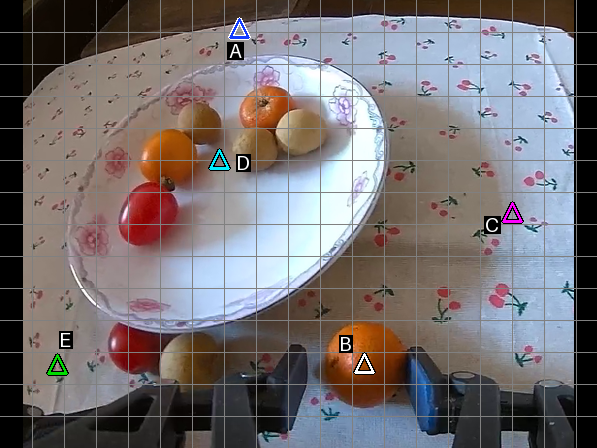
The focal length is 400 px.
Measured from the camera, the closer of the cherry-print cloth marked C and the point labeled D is the cherry-print cloth marked C.
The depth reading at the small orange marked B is 0.127 m.
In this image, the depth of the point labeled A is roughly 0.344 m.
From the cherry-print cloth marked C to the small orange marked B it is 0.122 m.
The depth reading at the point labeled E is 0.201 m.
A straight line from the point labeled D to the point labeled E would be 0.162 m long.
